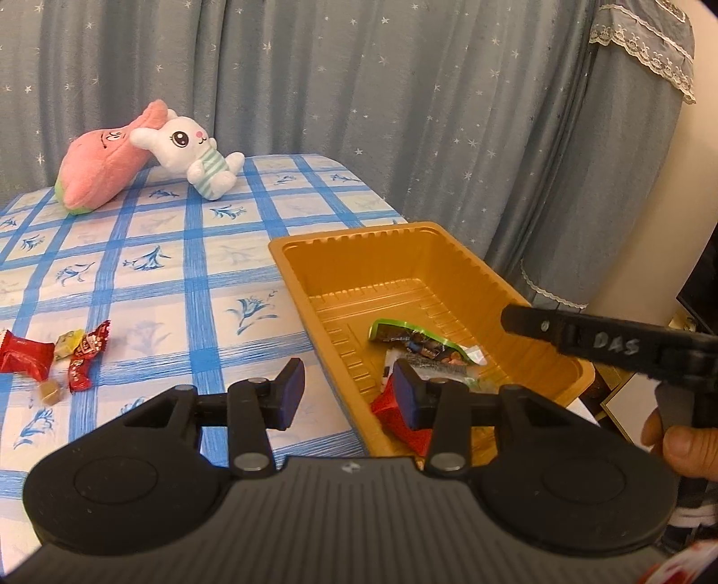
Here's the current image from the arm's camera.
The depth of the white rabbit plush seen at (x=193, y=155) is 43.5 cm.
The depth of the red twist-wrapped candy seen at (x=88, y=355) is 22.4 cm.
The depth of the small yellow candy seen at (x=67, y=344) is 22.3 cm.
